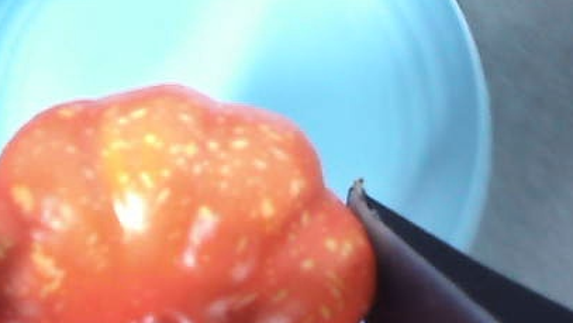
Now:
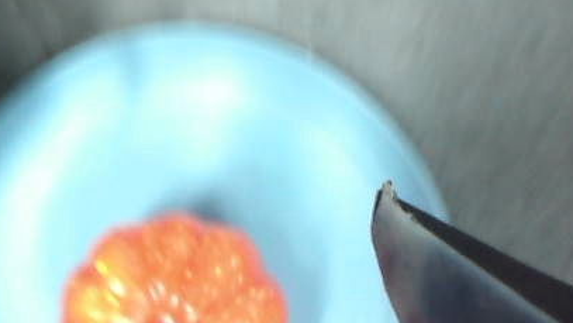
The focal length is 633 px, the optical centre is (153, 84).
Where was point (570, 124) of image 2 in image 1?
out of view
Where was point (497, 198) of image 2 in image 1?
[529, 56]
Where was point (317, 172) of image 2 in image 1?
[344, 17]
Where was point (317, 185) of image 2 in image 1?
[343, 30]
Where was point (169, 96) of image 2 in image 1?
out of view
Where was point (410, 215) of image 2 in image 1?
on the gripper
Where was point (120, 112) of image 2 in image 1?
out of view
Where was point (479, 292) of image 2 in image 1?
on the gripper
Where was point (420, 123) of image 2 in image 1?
out of view
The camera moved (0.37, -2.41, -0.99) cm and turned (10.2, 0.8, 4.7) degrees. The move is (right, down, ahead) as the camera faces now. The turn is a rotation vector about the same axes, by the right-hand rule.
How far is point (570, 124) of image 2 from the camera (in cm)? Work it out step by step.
Match in image 1: out of view, so can't triangulate
Estimated depth: about 26.2 cm
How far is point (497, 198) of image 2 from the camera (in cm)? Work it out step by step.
Match in image 1: (529, 56)
Lens distortion: small
Without the rotation = (529, 56) rotated by (-10.2, -0.8, -4.7) degrees = (520, 138)
Shift in y = 138 - 198 = -60 px
Pixels from centre = 138 - 84 = 54 px
Depth = (focal length * move down - pixels from centre * move ahead) / shift = (633 * (-2.41) - 54 * (-0.99)) / (-60) = (-1525.53 - (-53.46)) / (-60) = -1472.07 / (-60) = 24.5 cm
